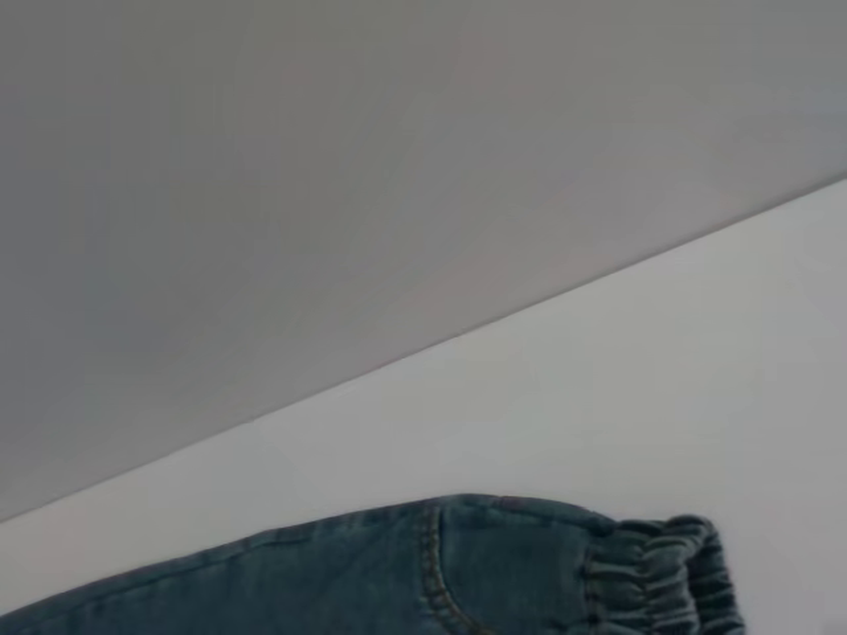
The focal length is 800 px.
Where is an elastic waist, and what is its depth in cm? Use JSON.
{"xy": [657, 576], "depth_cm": 31.1}
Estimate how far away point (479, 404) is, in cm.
44.6
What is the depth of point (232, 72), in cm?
33.1
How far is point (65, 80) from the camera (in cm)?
32.2
